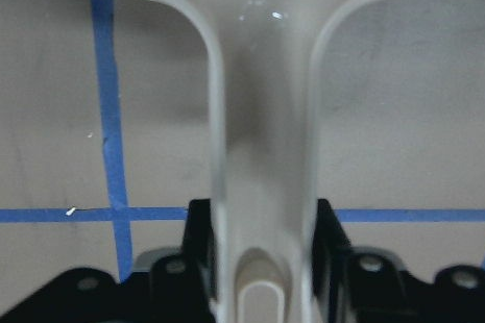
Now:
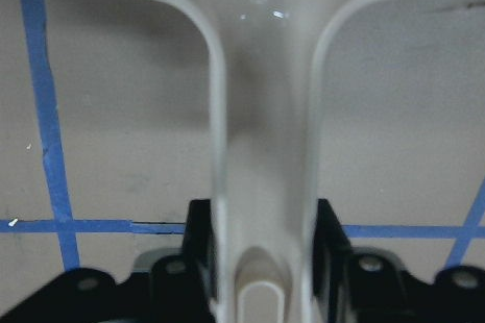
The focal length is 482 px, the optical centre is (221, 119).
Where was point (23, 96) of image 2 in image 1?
[87, 86]
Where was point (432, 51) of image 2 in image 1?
[480, 36]
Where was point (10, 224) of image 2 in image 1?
[68, 213]
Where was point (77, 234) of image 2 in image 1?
[131, 223]
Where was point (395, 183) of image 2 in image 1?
[442, 167]
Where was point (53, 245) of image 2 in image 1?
[108, 233]
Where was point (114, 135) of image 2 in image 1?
[172, 123]
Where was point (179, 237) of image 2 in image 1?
hidden
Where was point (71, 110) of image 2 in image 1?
[132, 99]
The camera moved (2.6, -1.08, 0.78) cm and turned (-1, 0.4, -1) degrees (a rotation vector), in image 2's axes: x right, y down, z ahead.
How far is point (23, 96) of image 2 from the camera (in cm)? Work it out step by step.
Same point in image 1: (87, 86)
Lens distortion: small
With the camera's turn undone = (87, 86) rotated by (1, -0.4, 1) degrees = (84, 75)
Parallax in x = 84 - 23 = 61 px
Pixels from centre = 84 - 221 = -137 px
Depth = (focal length * move right - pixels from centre * move ahead) / parallax = (482 * 2.6 - (-137) * 0.78) / 61 = (1253.2 - (-106.86)) / 61 = 1360.06 / 61 = 22.3 cm
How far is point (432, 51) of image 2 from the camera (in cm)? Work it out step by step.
Same point in image 1: (480, 36)
Lens distortion: small
With the camera's turn undone = (480, 36) rotated by (1, -0.4, 1) degrees = (478, 32)
Parallax in x = 478 - 432 = 46 px
Pixels from centre = 478 - 221 = 257 px
Depth = (focal length * move right - pixels from centre * move ahead) / parallax = (482 * 2.6 - 257 * 0.78) / 46 = (1253.2 - 200.46) / 46 = 1052.74 / 46 = 22.9 cm
